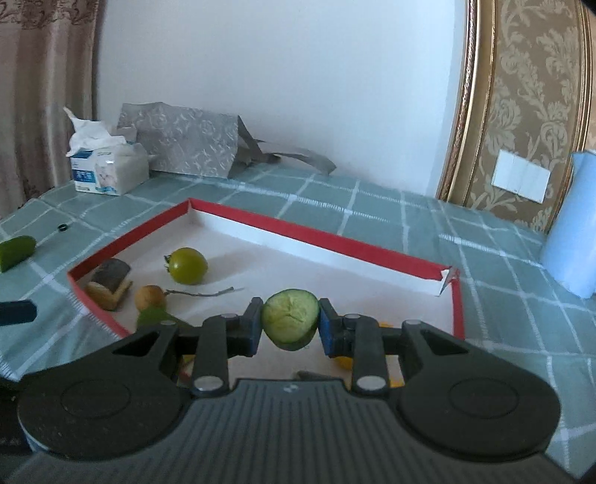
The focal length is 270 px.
- far object the surface at [365, 464] vs the surface at [492, 196]: The surface at [492, 196].
- camera range to the surface at [69, 317]: 18.7 centimeters.
- the surface at [217, 272] to the surface at [69, 317] straight line: 15.8 centimeters.
